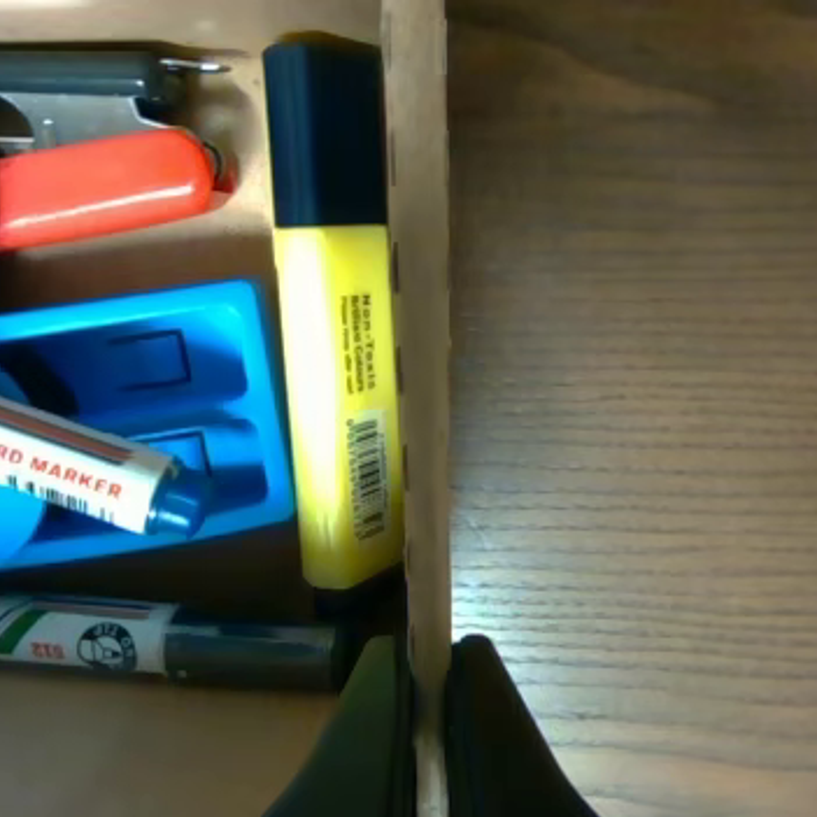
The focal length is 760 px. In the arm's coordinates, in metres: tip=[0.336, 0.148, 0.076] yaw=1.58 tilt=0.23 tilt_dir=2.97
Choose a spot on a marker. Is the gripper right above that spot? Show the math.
Marker: pixel (77, 631)
Spot straight below the gripper: (426, 489)
Error right in the image ~ -0.073 m
Error up in the image ~ -0.023 m
Image right, in the arm's axes = (cos(yaw), sin(yaw)) = (cos(1.58), sin(1.58)) = (-0.009, 1.000)
Image up, in the arm's axes = (-sin(yaw), cos(yaw)) = (-1.000, -0.009)
Move = error right * image right + error up * image up = -0.073 * (-0.009, 1.000) + (-0.023) * (-1.000, -0.009) = (0.024, -0.073) m
New position = tip + move = (0.336, 0.148) + (0.024, -0.073) = (0.360, 0.075) m
Length of the move = sqrt(0.024**2 + (-0.073)**2) = 0.077 m
Lined up (within 0.02 m)? 0.077 >= 0.02, so no
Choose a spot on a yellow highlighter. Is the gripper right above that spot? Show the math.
Yellow highlighter: pixel (324, 112)
Spot straight below the gripper: (426, 489)
Error right in the image ~ -0.018 m
Error up in the image ~ 0.080 m
Image right, in the arm's axes = (cos(yaw), sin(yaw)) = (cos(1.58), sin(1.58)) = (-0.009, 1.000)
Image up, in the arm's axes = (-sin(yaw), cos(yaw)) = (-1.000, -0.009)
Move = error right * image right + error up * image up = -0.018 * (-0.009, 1.000) + 0.080 * (-1.000, -0.009) = (-0.080, -0.019) m
New position = tip + move = (0.336, 0.148) + (-0.080, -0.019) = (0.256, 0.129) m
Length of the move = sqrt((-0.080)**2 + (-0.019)**2) = 0.082 m
Lined up (within 0.02 m)? 0.082 >= 0.02, so no
